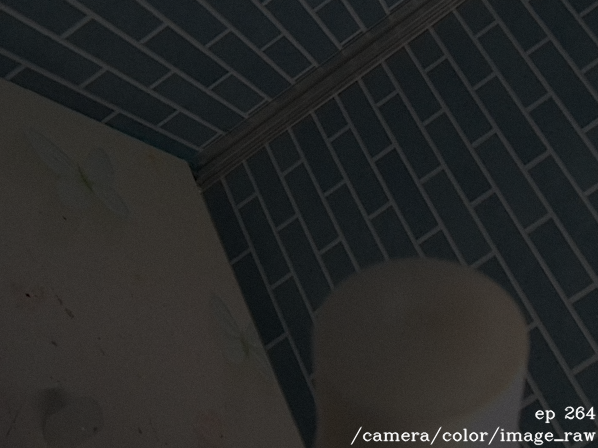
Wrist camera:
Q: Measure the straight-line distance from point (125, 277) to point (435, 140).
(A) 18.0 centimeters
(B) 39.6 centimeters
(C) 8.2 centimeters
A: (B)
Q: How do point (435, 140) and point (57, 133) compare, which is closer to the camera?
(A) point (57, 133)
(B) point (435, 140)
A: (A)
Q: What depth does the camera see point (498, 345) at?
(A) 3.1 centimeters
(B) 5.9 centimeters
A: (B)
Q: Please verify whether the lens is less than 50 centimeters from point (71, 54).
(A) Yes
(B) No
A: (B)
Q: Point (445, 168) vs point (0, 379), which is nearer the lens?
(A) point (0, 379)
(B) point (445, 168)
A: (A)
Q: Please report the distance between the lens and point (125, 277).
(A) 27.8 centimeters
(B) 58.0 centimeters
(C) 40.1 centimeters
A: (B)
